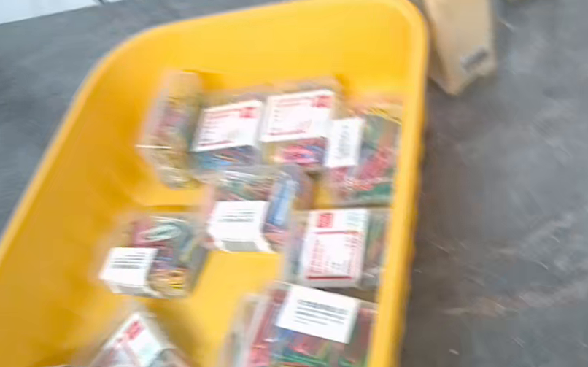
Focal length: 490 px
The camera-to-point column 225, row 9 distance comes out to 20.4 inches.
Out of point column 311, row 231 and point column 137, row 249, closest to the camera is point column 311, row 231.
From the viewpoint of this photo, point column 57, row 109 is 21.4 inches away.
